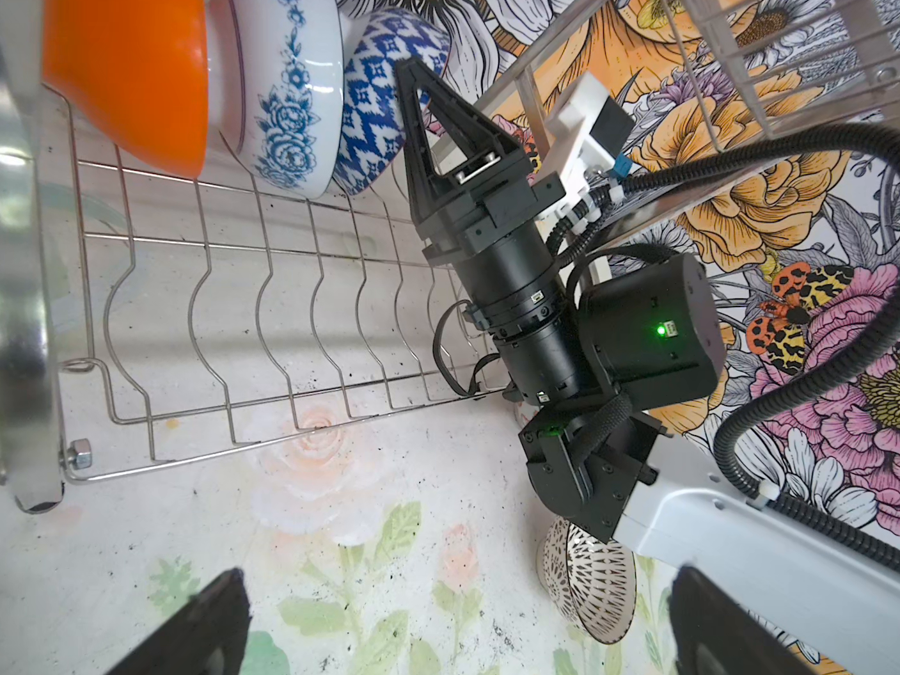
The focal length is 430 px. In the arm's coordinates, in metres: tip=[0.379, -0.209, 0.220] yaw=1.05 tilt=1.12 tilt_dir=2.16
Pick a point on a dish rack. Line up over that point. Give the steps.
Dish rack: at (249, 307)
Going straight down, the gripper lands at: (195, 594)
Gap right in the picture ≈ -0.008 m (as if seen from straight overhead; perspective puts the point's pixel right of the landing spot)
Gap up in the picture ≈ 0.161 m
Picture right, in the arm's axes = (cos(yaw), sin(yaw)) = (cos(1.05), sin(1.05)) = (0.498, 0.867)
Picture up, in the arm's axes = (-sin(yaw), cos(yaw)) = (-0.867, 0.498)
Move = gap right × picture right + gap up × picture up = -0.008 × (0.498, 0.867) + 0.161 × (-0.867, 0.498) = (-0.144, 0.073) m
Goal = tip + move = (0.379, -0.209) + (-0.144, 0.073) = (0.235, -0.136) m
Distance to move = √((-0.144)² + 0.073²) = 0.161 m
Lined up already (within 0.02 m)? 0.161 ≥ 0.02, so no
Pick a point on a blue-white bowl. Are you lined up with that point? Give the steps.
Blue-white bowl: at (398, 38)
Going straight down, the gripper lands at: (195, 594)
Gap right in the picture ≈ -0.001 m
Gap up in the picture ≈ 0.260 m
Picture right, in the arm's axes = (cos(yaw), sin(yaw)) = (cos(1.05), sin(1.05)) = (0.498, 0.867)
Picture up, in the arm's axes = (-sin(yaw), cos(yaw)) = (-0.867, 0.498)
Move = gap right × picture right + gap up × picture up = -0.001 × (0.498, 0.867) + 0.260 × (-0.867, 0.498) = (-0.226, 0.129) m
Goal = tip + move = (0.379, -0.209) + (-0.226, 0.129) = (0.153, -0.080) m
Distance to move = √((-0.226)² + 0.129²) = 0.260 m
Lined up (within 0.02 m)? 0.260 ≥ 0.02, so no
